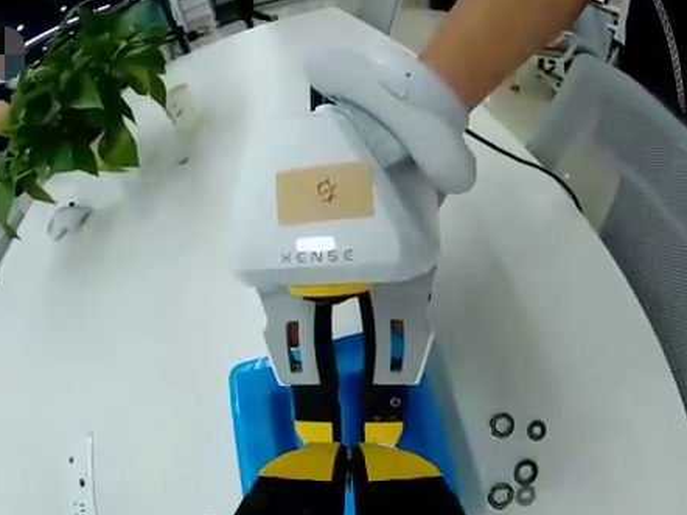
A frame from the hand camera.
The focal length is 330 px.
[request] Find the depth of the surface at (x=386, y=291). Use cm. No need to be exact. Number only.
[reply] 15
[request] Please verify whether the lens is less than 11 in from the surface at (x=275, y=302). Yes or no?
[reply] yes
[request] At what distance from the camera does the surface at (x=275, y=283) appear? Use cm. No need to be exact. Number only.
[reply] 9
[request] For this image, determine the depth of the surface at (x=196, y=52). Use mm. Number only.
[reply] 1194
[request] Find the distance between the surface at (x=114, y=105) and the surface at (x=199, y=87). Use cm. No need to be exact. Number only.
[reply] 49
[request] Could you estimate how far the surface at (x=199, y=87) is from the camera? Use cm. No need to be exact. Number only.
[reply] 75
